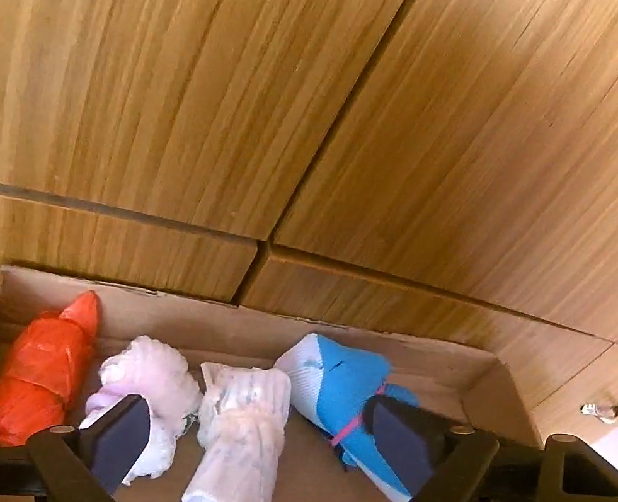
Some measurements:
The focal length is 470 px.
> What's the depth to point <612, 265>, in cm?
about 27.5 centimetres
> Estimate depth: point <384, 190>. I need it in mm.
about 216 millimetres
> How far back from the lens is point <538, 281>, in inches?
about 11.0 inches
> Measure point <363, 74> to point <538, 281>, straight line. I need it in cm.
about 18.6 centimetres
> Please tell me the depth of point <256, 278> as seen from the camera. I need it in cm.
about 23.0 centimetres
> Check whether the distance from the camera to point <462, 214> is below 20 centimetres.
no
